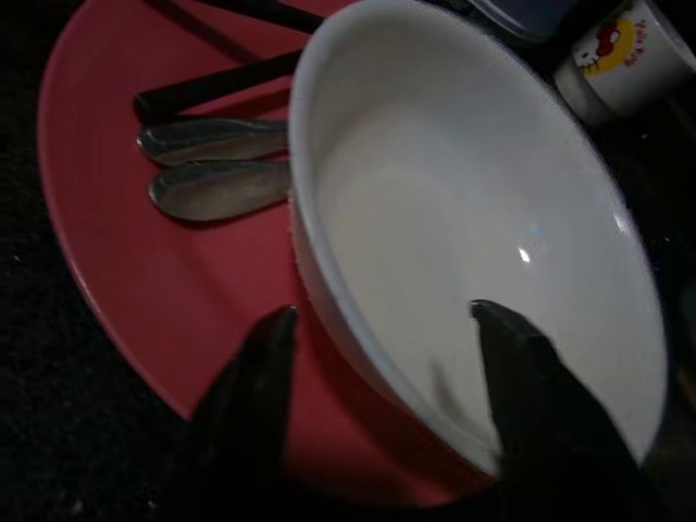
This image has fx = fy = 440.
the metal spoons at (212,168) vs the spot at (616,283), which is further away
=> The spot at (616,283) is further away.
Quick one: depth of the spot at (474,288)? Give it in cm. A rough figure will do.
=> 18 cm from the camera.
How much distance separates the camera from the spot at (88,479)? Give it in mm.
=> 105 mm from the camera.
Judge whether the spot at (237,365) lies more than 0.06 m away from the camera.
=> yes
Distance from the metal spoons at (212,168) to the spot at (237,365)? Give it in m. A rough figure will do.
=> Approximately 0.08 m.
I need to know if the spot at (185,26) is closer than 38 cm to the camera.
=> yes
